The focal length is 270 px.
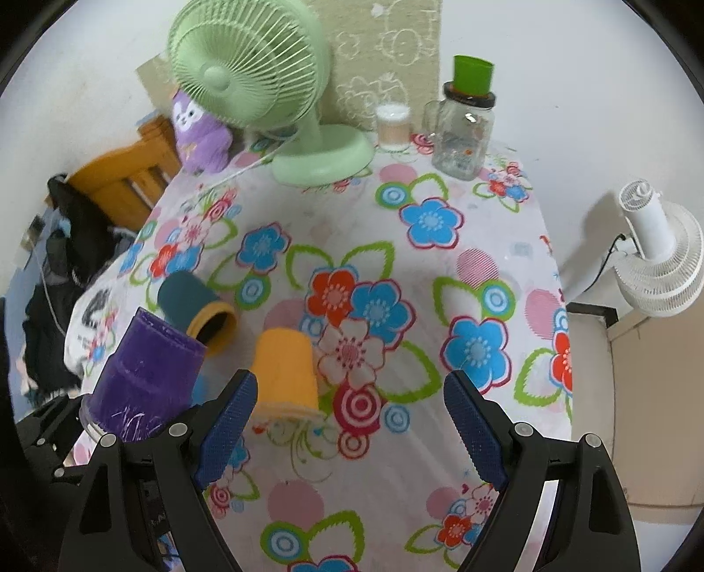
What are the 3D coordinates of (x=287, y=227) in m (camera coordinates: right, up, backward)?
(-0.083, 0.099, -0.347)

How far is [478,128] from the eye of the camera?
0.889ft

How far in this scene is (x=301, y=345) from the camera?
23.0 cm

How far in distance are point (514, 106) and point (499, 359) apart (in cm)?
43.2

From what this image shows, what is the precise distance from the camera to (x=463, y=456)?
20.6 cm

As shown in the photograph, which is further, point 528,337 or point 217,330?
point 217,330

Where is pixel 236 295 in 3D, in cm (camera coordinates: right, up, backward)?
(-13.8, 0.7, -31.1)

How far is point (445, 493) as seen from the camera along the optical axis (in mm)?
193

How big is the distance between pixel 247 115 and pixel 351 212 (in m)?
0.18

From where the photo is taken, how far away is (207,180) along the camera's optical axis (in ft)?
1.43

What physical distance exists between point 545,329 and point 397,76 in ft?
1.43

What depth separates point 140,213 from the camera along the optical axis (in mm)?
683

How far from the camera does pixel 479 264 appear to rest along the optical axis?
0.29 meters

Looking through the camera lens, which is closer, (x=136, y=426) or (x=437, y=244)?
(x=136, y=426)

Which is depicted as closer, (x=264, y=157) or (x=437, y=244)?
(x=437, y=244)

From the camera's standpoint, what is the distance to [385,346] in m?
0.26

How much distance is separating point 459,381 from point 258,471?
0.23 meters
